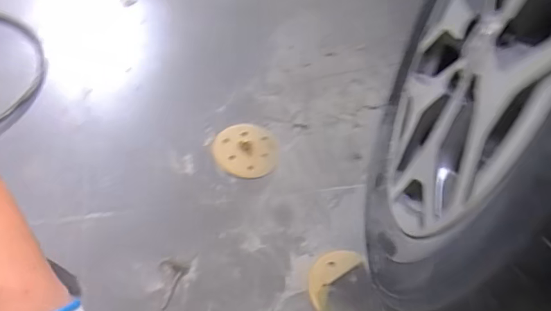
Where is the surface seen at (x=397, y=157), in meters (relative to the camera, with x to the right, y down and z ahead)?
(0.181, 0.004, 0.691)

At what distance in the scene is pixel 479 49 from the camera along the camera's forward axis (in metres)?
0.53

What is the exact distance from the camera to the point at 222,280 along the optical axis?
67.4cm

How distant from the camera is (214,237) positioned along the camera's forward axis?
0.71 m

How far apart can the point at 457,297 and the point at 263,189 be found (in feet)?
1.44

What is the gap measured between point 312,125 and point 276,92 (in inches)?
4.19

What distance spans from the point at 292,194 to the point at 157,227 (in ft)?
0.74

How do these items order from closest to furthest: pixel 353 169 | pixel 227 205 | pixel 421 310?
pixel 421 310 < pixel 227 205 < pixel 353 169

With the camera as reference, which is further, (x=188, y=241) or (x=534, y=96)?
(x=188, y=241)

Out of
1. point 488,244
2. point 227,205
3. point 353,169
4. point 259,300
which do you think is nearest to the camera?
point 488,244

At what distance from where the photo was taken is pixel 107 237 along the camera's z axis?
0.68 m

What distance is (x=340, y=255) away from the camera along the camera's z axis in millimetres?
723

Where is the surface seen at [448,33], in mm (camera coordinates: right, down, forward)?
(242, -172, 657)

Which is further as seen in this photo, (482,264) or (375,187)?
(375,187)

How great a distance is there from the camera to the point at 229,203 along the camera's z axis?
74.8cm

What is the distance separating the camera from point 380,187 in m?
0.70

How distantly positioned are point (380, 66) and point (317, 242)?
16.57 inches

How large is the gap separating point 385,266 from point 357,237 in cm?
20.8

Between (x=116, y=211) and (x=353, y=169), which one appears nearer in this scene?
(x=116, y=211)

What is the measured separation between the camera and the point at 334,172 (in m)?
0.81

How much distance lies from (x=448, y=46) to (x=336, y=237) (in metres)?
0.33

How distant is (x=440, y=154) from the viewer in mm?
531

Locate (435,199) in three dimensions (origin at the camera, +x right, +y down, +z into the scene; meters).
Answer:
(0.171, 0.047, 0.501)
